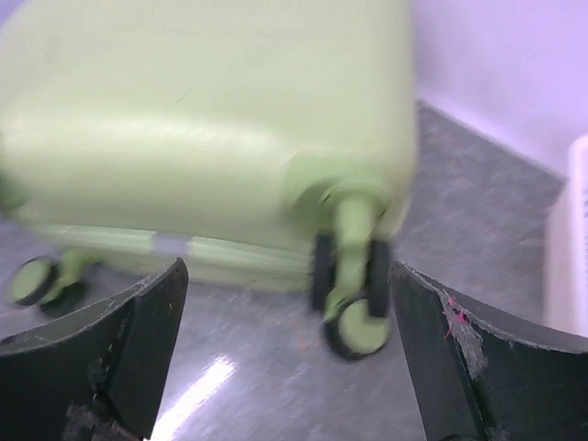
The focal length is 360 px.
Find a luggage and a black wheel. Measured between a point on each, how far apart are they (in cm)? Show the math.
Luggage: pixel (231, 137), depth ≈ 21.8 cm
Black wheel: pixel (323, 265), depth ≈ 22.5 cm
Offset across the image ≈ 9.7 cm
Depth offset = 22.5 − 21.8 = 0.7 cm
Straight-line distance = √(offset across the image² + depth offset²) = √(9.7² + 0.7²) = 9.7 cm
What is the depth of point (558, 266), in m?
0.363
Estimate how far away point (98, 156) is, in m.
0.228
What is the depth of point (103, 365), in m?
0.083
